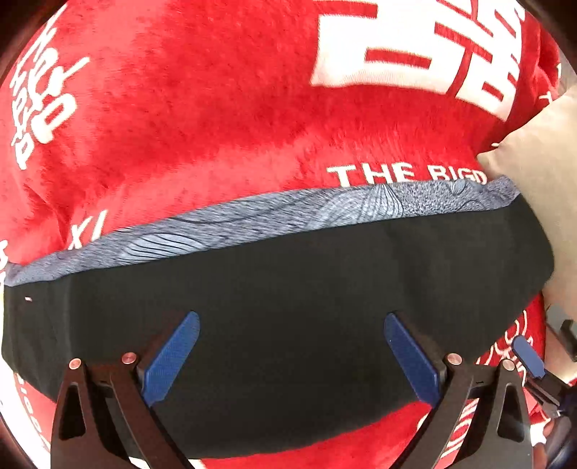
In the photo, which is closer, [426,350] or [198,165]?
[426,350]

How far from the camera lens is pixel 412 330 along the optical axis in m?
0.083

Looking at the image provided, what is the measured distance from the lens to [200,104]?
4.78 inches

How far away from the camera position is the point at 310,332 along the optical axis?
145mm

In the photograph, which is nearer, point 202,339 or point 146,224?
point 202,339

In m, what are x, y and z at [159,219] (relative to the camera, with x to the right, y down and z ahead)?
(-0.121, -0.025, 0.178)

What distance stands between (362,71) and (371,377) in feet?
0.715

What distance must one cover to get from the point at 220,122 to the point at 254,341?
0.160 m

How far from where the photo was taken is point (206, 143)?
0.517 ft

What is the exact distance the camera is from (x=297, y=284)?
158mm

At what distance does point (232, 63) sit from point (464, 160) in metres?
0.273

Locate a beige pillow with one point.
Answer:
(541,188)

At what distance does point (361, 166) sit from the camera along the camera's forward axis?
0.191 metres

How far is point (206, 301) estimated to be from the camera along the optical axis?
0.154 m

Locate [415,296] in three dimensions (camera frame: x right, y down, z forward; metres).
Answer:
(0.095, 0.038, 0.148)

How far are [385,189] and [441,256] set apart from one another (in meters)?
0.079

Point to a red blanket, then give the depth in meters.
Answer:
(198, 126), 0.140 meters

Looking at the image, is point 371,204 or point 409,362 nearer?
point 409,362

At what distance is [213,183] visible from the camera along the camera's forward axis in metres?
0.185
